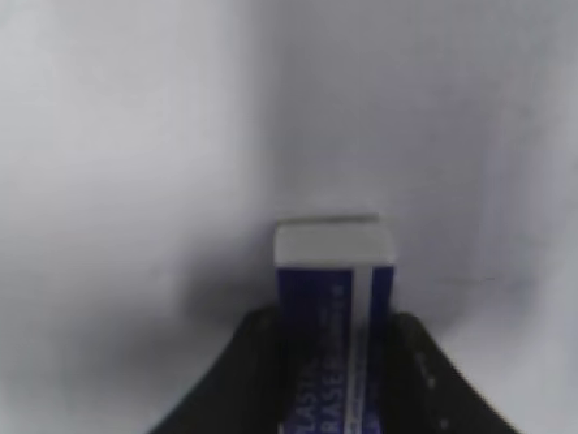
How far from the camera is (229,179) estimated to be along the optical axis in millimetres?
107

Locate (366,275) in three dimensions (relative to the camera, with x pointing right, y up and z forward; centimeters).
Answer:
(1.3, -1.0, 10.7)

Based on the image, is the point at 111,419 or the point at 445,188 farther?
the point at 111,419

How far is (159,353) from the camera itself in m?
0.13

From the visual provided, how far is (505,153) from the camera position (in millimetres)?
107

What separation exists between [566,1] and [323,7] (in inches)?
1.43

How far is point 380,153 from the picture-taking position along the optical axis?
10.6 cm

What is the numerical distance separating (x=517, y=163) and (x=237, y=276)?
0.05m

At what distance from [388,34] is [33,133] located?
0.06m

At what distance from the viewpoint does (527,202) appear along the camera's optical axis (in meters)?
0.11

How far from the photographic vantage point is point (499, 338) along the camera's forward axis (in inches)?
5.14

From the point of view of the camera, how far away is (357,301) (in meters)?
0.11

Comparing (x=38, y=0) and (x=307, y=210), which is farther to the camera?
(x=307, y=210)

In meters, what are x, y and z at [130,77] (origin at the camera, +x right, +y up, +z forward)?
(-0.024, 0.021, 0.097)

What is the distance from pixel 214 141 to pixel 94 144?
0.061ft

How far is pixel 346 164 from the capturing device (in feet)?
0.35

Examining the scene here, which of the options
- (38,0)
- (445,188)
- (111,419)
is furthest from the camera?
(111,419)

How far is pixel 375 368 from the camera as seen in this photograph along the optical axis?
11.5cm

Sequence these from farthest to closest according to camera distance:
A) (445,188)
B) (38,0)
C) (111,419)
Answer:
(111,419) > (445,188) > (38,0)

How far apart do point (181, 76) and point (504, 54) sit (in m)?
0.05

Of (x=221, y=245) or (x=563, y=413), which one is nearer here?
(x=221, y=245)

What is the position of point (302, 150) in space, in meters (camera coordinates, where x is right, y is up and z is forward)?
(0.002, 0.011, 0.105)
